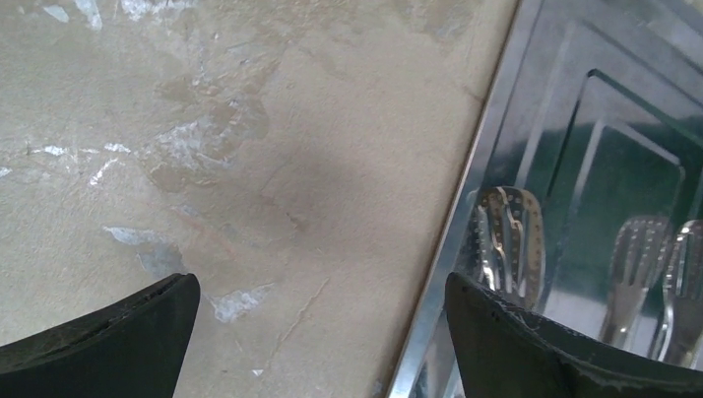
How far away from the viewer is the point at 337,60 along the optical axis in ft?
0.666

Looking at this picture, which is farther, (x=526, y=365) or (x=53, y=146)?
(x=53, y=146)

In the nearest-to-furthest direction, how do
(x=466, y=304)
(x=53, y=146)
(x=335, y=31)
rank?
(x=466, y=304) → (x=53, y=146) → (x=335, y=31)

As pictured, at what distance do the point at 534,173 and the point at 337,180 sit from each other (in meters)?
0.121

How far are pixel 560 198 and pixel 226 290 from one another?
19.8cm

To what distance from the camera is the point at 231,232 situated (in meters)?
0.188

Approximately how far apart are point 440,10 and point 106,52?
15.9cm

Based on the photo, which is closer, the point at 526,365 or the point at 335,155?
the point at 526,365

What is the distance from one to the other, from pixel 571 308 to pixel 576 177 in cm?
8.1

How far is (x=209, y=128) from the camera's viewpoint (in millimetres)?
183

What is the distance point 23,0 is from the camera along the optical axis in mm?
157

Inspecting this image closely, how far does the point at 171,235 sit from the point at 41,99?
7.2cm

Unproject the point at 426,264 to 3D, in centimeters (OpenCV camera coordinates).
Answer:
(4.0, 3.5, 22.5)

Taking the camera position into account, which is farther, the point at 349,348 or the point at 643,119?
the point at 643,119

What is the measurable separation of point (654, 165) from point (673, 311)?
0.315 feet

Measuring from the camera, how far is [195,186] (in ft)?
0.595

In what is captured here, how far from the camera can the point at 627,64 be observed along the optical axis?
0.272 meters

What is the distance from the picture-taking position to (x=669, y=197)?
29.1 cm

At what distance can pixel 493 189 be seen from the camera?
22.6 cm

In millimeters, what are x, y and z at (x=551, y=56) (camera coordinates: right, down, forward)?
(116, -82, 249)

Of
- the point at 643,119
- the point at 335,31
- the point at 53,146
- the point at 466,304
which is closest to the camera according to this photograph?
the point at 466,304

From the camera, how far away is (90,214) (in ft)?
0.548

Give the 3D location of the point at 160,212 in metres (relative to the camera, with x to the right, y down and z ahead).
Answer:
(-0.081, 0.006, 0.177)
